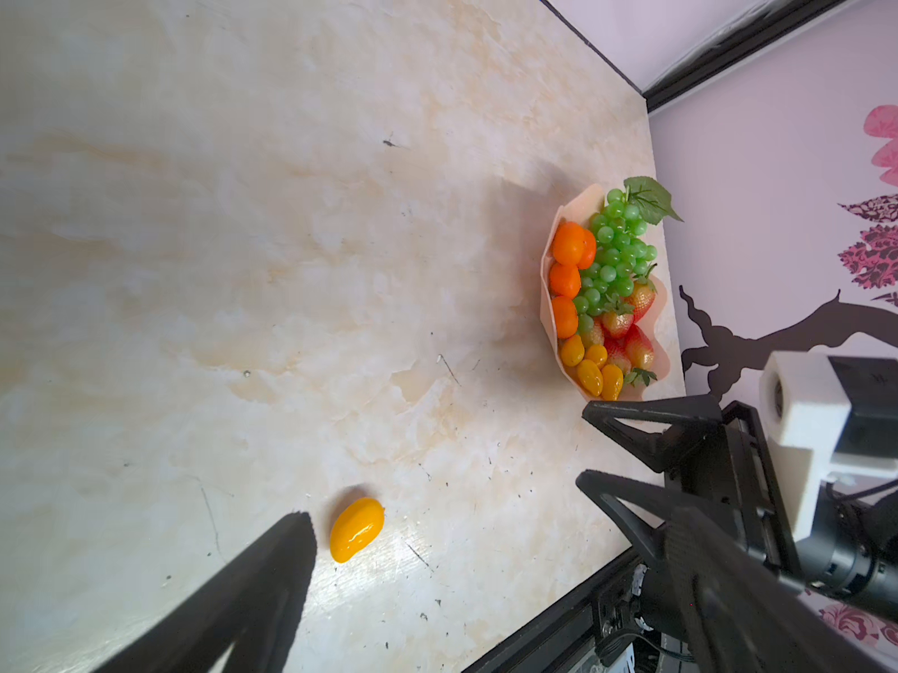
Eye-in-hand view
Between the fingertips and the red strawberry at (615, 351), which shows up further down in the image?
the fingertips
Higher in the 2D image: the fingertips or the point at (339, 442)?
the point at (339, 442)
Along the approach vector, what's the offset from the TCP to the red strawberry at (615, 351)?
roughly 316 millimetres
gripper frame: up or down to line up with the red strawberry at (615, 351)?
down
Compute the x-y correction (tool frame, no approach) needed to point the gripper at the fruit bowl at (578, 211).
right 104 millimetres, up 2 millimetres
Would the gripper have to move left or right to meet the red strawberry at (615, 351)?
right
